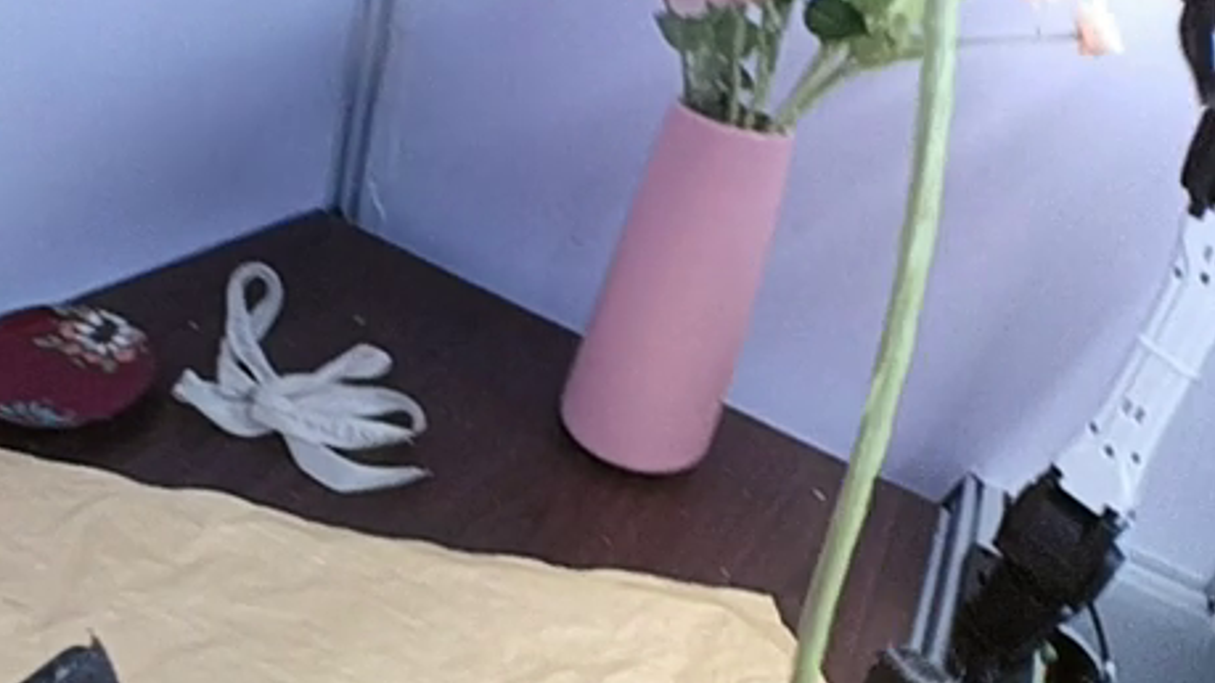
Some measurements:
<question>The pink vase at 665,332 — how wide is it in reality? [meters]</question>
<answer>About 0.103m</answer>
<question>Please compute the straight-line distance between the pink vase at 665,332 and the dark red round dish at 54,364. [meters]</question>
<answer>About 0.452m</answer>
